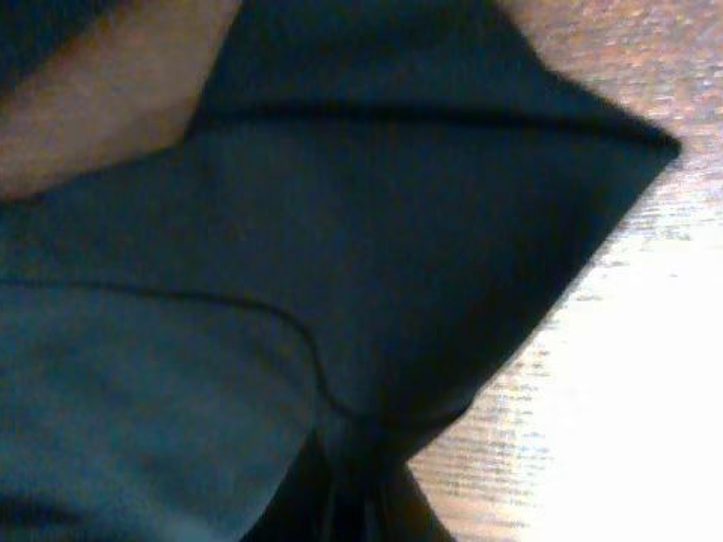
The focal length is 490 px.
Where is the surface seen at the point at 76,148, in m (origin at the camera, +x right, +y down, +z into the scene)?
(-0.062, -0.027, 0.104)

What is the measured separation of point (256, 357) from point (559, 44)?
0.08 m

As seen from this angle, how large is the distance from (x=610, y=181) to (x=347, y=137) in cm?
4.5

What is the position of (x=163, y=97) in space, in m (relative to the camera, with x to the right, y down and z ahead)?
(-0.039, -0.034, 0.094)

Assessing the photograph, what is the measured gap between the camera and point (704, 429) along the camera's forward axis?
0.09 meters

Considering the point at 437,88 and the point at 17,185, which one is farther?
the point at 17,185

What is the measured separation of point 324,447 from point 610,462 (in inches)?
2.36

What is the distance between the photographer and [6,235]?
0.376ft

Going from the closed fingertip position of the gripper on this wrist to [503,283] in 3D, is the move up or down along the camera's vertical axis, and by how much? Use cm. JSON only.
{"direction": "up", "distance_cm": 3.2}

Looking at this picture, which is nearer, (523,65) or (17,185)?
(523,65)

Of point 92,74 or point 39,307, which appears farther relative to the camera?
point 39,307

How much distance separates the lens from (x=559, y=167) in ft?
0.27

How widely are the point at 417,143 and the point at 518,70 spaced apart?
20 mm

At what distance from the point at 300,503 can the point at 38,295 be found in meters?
0.09

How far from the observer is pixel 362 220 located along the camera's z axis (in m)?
0.09

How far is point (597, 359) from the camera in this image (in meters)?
0.09

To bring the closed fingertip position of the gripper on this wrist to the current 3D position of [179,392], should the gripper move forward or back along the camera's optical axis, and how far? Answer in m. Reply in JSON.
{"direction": "forward", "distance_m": 0.022}

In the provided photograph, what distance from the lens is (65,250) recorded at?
0.365 feet

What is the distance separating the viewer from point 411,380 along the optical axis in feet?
0.33

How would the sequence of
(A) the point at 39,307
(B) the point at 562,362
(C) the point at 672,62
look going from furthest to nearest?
(A) the point at 39,307, (B) the point at 562,362, (C) the point at 672,62

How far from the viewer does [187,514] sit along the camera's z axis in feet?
0.44

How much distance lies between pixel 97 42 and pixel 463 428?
0.354 ft

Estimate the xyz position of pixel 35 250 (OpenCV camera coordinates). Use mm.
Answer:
(-78, -5, 113)

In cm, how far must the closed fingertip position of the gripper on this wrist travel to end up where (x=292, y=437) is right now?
2.3

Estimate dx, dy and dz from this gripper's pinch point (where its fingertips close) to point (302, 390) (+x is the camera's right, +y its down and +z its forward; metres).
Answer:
(-0.010, -0.008, 0.014)

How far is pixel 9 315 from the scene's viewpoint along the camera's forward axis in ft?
0.40

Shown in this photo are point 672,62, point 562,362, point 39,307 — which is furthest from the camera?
point 39,307
